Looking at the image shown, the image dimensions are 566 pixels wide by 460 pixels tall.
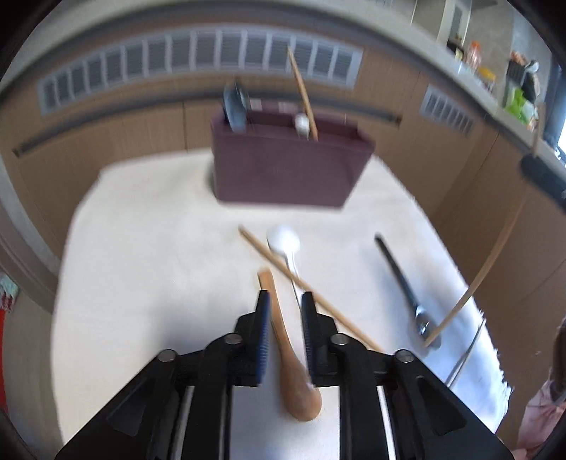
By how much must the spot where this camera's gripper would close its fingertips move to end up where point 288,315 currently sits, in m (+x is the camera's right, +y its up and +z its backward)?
(0.005, -0.034, -0.058)

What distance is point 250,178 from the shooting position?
0.773ft

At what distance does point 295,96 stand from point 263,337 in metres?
0.367

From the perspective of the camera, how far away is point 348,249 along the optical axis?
25.0 cm

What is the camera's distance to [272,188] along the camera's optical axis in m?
0.251

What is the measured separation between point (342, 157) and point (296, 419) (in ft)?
0.846

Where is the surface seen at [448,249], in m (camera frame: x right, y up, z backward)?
(0.646, -0.039, -0.680)

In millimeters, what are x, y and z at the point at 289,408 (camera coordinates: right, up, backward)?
(4, -129, -130)

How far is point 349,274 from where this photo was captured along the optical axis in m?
0.228

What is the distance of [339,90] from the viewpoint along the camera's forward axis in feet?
1.030

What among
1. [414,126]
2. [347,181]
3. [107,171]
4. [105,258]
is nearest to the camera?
[105,258]

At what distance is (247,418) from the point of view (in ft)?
0.406

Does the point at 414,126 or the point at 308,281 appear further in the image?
the point at 414,126

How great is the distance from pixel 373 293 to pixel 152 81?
1.380 feet

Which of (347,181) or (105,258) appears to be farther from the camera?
(347,181)

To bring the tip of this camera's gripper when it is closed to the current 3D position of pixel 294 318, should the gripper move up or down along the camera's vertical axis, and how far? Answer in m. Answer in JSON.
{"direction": "down", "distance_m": 0.037}

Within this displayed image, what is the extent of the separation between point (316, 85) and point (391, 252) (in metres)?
0.295

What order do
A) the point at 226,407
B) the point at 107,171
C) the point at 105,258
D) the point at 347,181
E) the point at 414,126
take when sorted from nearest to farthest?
1. the point at 226,407
2. the point at 105,258
3. the point at 347,181
4. the point at 107,171
5. the point at 414,126

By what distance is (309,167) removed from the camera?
231 millimetres

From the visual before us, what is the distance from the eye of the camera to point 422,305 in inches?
8.33

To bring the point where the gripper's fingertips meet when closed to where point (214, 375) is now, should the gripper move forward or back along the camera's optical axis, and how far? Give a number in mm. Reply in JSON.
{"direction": "back", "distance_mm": 73}

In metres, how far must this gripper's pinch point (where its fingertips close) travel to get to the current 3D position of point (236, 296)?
0.077

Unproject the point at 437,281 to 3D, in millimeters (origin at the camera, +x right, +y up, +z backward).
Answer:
(204, -56, -233)

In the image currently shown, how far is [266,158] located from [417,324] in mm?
243

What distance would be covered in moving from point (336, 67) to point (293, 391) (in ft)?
1.437

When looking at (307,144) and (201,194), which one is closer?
(307,144)

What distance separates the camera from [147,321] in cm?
15.8
